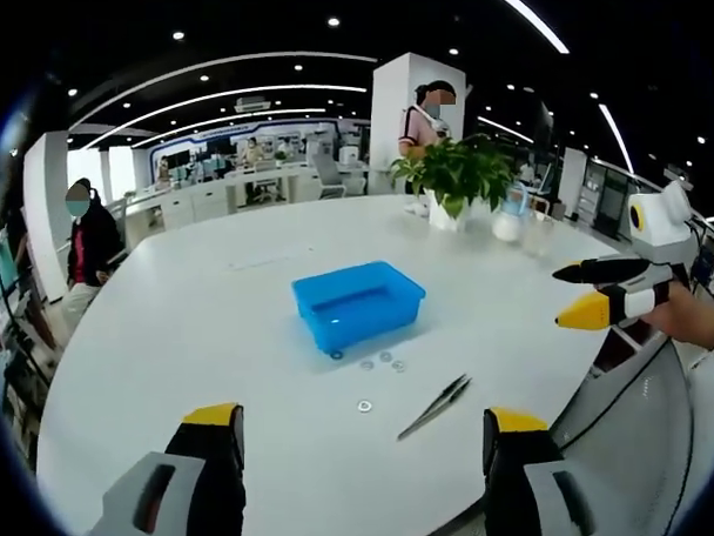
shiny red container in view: no
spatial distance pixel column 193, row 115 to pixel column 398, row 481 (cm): 572.5
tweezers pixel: column 437, row 408
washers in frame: yes
